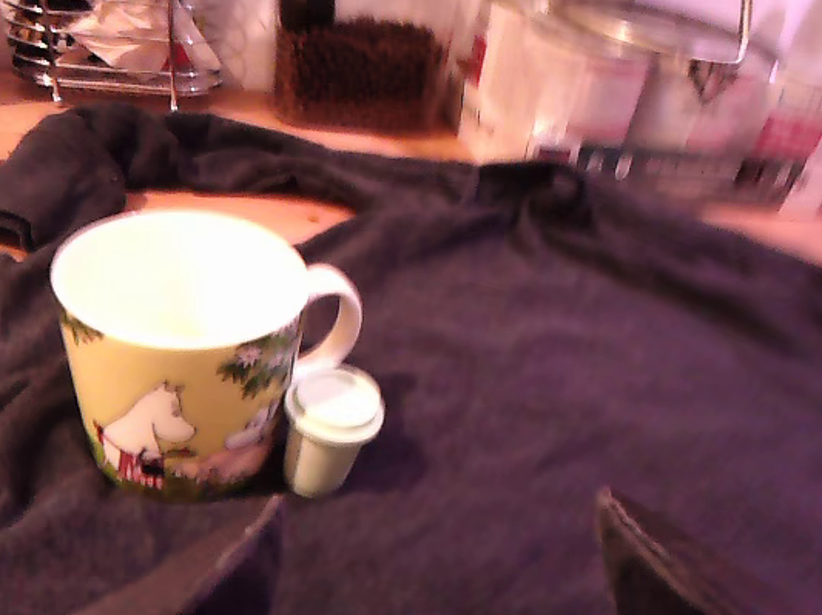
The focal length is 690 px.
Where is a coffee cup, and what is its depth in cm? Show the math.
Position in the image: (184, 304)
Endpoints: (72, 376), (362, 314)
Size in pixels = √((362 - 72)² + (376 - 314)²) = 297 px
Physical size ≈ 11.3 cm
Depth = focal length × physical size / size in pixels = 690 × 11.3 / 297 = 26.3 cm
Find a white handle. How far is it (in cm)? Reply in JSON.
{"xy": [329, 281], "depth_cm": 27.5}
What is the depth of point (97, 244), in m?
0.25
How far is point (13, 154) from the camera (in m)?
0.40
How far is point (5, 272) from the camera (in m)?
0.32
